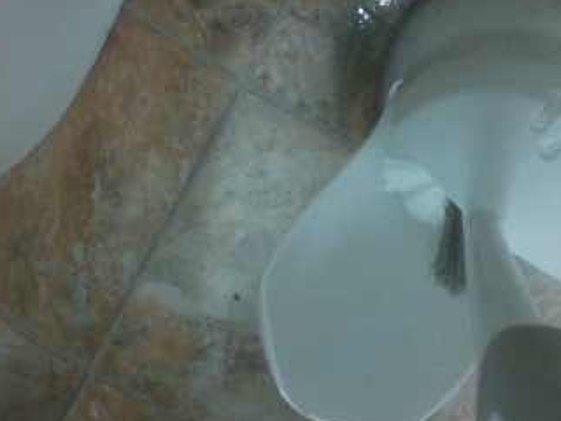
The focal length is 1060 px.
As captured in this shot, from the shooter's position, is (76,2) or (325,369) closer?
(325,369)

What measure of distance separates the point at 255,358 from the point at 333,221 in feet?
0.604

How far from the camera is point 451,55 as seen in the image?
1.252 ft

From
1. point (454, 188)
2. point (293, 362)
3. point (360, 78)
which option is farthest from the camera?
point (360, 78)

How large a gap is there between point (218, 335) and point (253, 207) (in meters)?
0.077

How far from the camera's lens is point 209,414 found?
592 millimetres

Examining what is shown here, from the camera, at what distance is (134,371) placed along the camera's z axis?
59.7 centimetres

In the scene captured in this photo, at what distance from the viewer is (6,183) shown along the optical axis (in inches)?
22.96

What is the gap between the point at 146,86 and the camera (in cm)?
54.2

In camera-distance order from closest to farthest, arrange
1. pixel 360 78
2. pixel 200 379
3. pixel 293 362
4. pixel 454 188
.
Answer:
pixel 454 188, pixel 293 362, pixel 360 78, pixel 200 379

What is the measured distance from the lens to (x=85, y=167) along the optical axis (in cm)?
56.7

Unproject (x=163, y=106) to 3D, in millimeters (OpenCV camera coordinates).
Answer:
(-60, -53, 542)

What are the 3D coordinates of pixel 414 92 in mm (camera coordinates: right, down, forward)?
(46, -41, 365)

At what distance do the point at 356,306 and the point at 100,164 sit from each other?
205mm

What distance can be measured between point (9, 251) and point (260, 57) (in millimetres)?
187

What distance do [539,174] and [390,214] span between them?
96mm

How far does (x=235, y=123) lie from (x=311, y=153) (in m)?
0.041

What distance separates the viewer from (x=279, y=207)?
0.543 m

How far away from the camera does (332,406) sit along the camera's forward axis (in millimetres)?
394

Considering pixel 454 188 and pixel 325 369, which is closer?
pixel 454 188

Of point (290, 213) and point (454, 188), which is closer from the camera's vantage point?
point (454, 188)

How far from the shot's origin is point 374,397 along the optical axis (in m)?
0.401

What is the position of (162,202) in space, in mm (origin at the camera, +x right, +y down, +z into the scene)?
(-62, -4, 559)
